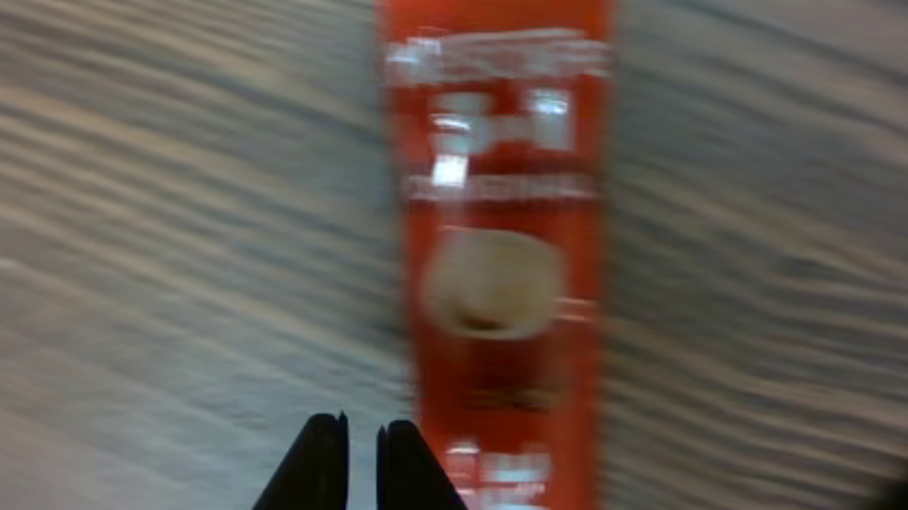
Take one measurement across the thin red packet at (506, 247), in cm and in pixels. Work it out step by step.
Physical size ≈ 3.0 cm
Edges: (408, 250), (603, 246)
Apparent size = √((603 − 408)² + (250 − 246)²) = 195 px
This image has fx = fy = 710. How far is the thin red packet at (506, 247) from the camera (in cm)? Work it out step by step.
Depth = focal length × physical size ÷ apparent size = 710 × 3.0 ÷ 195 = 10.9 cm
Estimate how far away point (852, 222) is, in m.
0.10
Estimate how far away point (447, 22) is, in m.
0.10
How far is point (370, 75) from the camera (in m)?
0.11
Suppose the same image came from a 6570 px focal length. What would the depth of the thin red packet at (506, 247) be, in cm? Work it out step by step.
Depth = focal length × physical size ÷ apparent size = 6570 × 3.0 ÷ 195 = 101.1 cm
